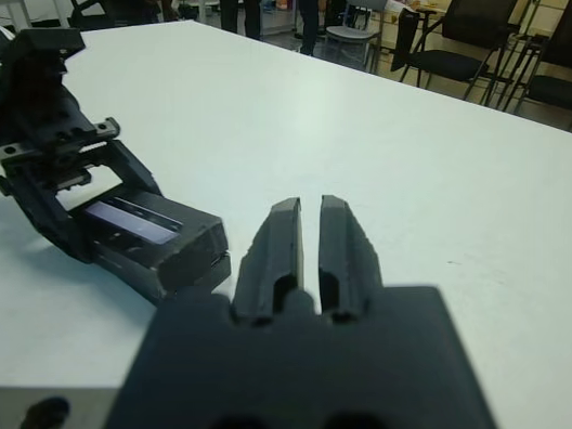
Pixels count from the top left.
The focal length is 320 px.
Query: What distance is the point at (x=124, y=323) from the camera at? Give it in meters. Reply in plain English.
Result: Measured from the camera, the point at (x=124, y=323) is 0.204 m away.
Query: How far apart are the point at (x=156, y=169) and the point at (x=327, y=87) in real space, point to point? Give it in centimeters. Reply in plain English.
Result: The actual distance between the point at (x=156, y=169) and the point at (x=327, y=87) is close to 35.5 cm.
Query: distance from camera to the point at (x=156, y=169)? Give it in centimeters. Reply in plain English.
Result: The distance between the lens and the point at (x=156, y=169) is 33.7 cm.
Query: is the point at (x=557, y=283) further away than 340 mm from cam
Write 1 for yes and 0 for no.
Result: 0
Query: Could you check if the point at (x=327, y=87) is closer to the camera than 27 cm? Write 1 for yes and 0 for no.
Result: 0
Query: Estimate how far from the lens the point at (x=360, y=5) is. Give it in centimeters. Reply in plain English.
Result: The point at (x=360, y=5) lies at roughly 245.8 cm from the camera.
